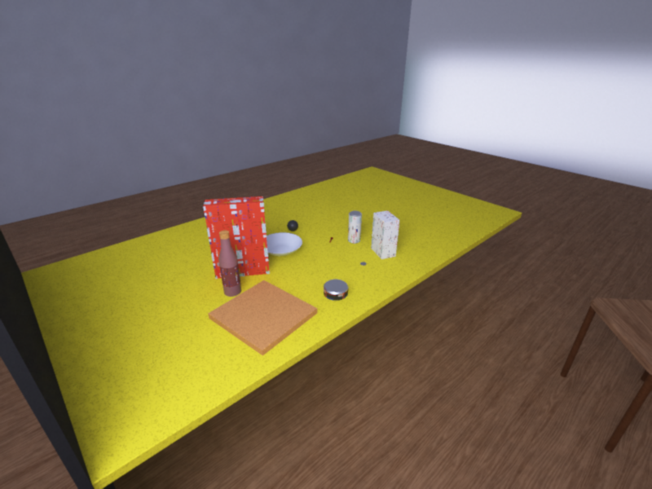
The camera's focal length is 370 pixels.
the surface at <381, 252> depth value:
1.48 m
camera-to-can at <354, 226> distance:
1.55 m
the bottle at <229, 266> depth:
1.21 m
nearest to cam (the box at <385, 234>|the surface at <226, 266>):
the surface at <226, 266>
